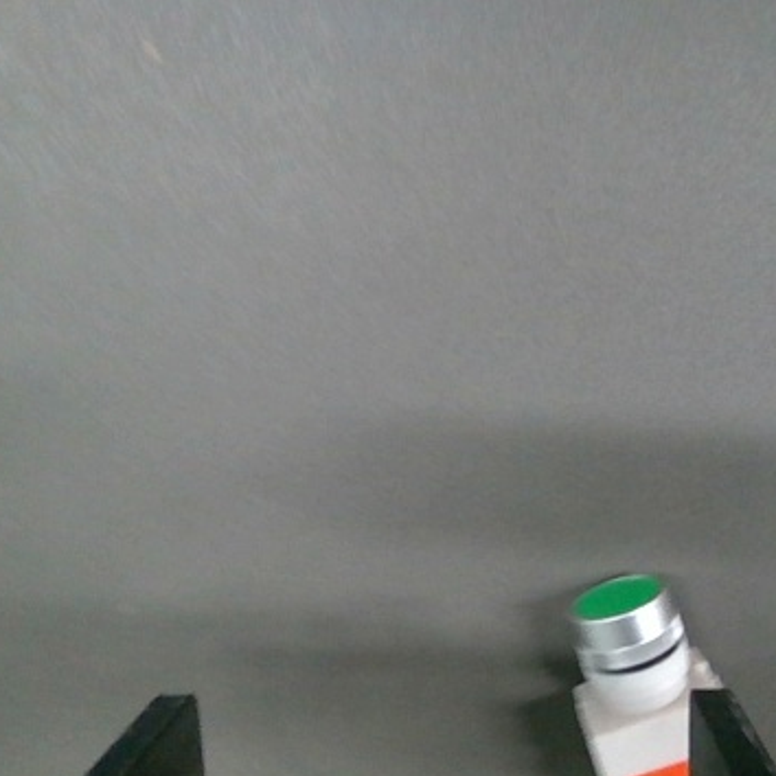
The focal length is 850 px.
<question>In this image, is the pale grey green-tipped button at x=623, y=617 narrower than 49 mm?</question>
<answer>Yes.</answer>
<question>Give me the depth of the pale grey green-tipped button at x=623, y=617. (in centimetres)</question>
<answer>21.8 cm.</answer>
